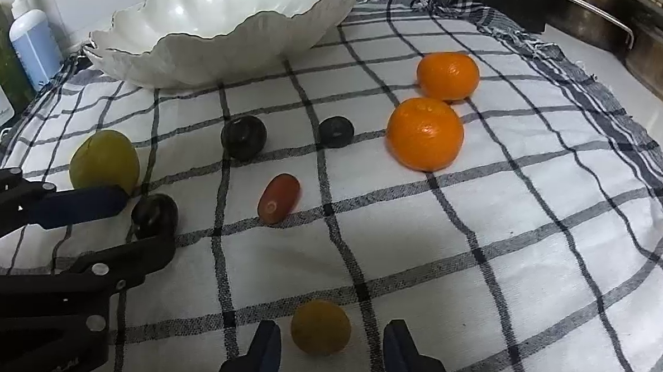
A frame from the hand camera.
Question: teleop here, will the small yellow-orange fruit located at [320, 328] fit between the pads at 10 millimeters open? Write 1 for yes and 0 for no.
Answer: 0

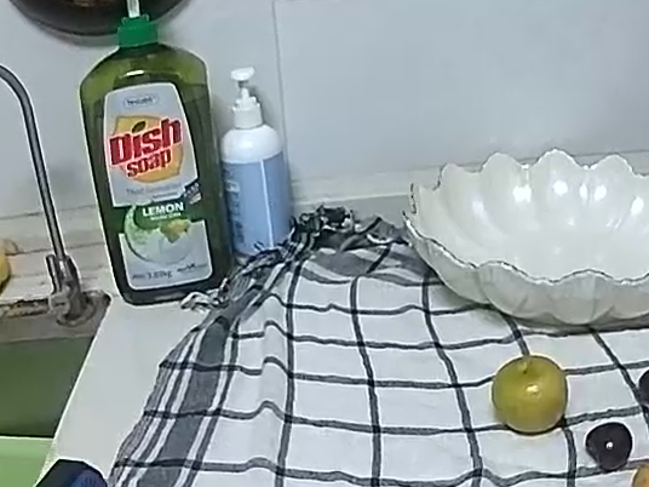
Question: teleop here, will the green apple located at [528, 395] fit between the pads at 28 millimeters open? Write 1 for yes and 0 for no.
Answer: 0

